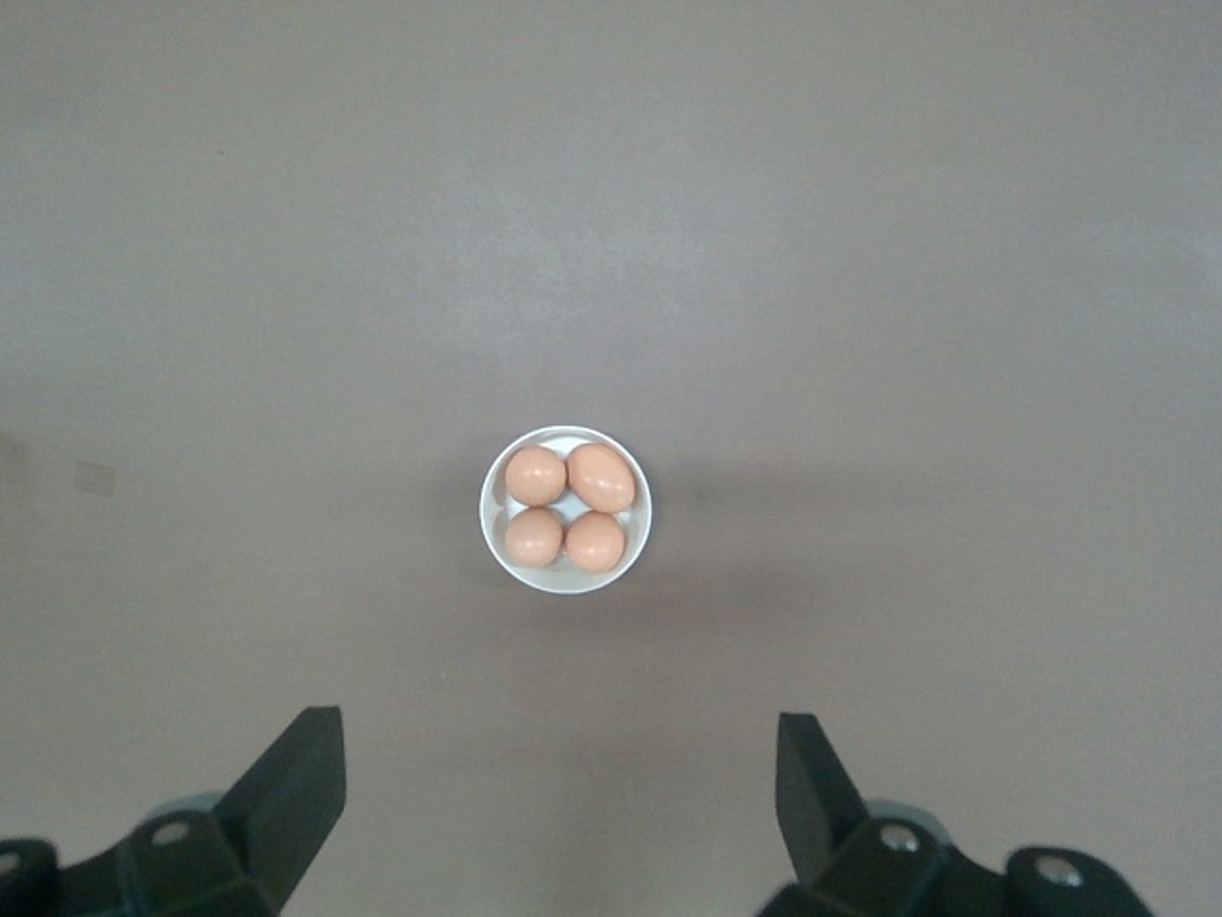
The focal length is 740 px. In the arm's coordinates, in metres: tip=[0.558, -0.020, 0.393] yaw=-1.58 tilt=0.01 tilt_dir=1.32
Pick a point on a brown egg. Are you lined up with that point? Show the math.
Brown egg: at (600, 478)
Spot straight below the gripper: (599, 490)
Gap right in the image ≈ 0.001 m
Gap up in the image ≈ 0.008 m
Image right, in the arm's axes = (cos(yaw), sin(yaw)) = (cos(-1.58), sin(-1.58)) = (-0.009, -1.000)
Image up, in the arm's axes = (-sin(yaw), cos(yaw)) = (1.000, -0.009)
Move = gap right × image right + gap up × image up = 0.001 × (-0.009, -1.000) + 0.008 × (1.000, -0.009) = (0.008, -0.001) m
New position = tip + move = (0.558, -0.020) + (0.008, -0.001) = (0.566, -0.021) m
Length of the move = √(0.008² + (-0.001)²) = 0.008 m
Lined up (within 0.02 m)? 0.008 < 0.02, so yes
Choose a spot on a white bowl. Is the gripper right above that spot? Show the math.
White bowl: at (558, 577)
Spot straight below the gripper: (599, 490)
Gap right in the image ≈ -0.029 m
Gap up in the image ≈ -0.062 m
Image right, in the arm's axes = (cos(yaw), sin(yaw)) = (cos(-1.58), sin(-1.58)) = (-0.009, -1.000)
Image up, in the arm's axes = (-sin(yaw), cos(yaw)) = (1.000, -0.009)
Move = gap right × image right + gap up × image up = -0.029 × (-0.009, -1.000) + (-0.062) × (1.000, -0.009) = (-0.062, 0.030) m
New position = tip + move = (0.558, -0.020) + (-0.062, 0.030) = (0.496, 0.010) m
Length of the move = √((-0.062)² + 0.030²) = 0.069 m
Lined up (within 0.02 m)? 0.069 ≥ 0.02, so no
